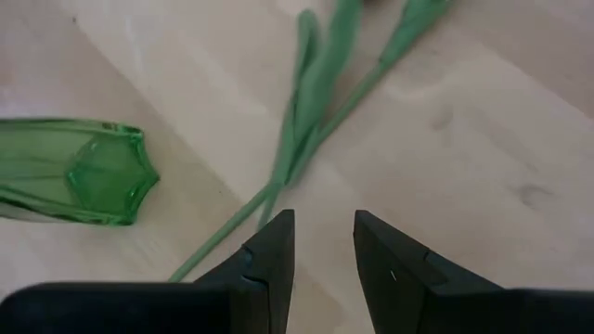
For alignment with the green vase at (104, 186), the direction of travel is left.
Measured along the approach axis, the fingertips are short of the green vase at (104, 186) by 0.04 m.
